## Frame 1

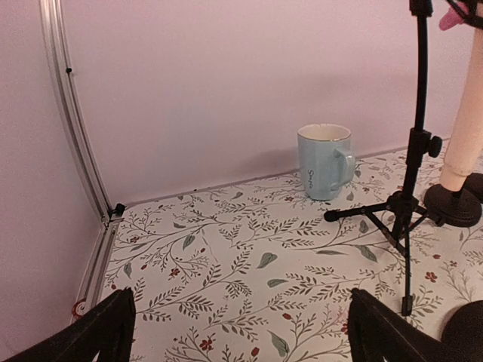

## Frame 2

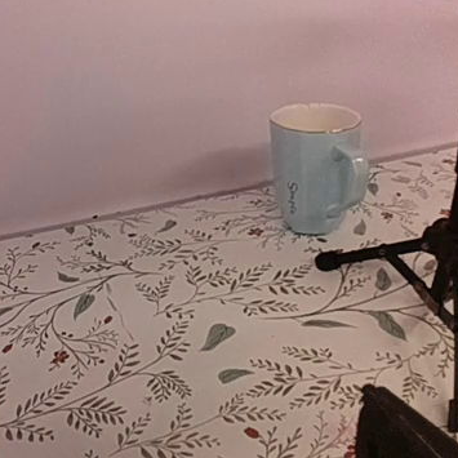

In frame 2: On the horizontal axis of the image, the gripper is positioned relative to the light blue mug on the left.
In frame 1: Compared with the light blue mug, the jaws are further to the left in the image.
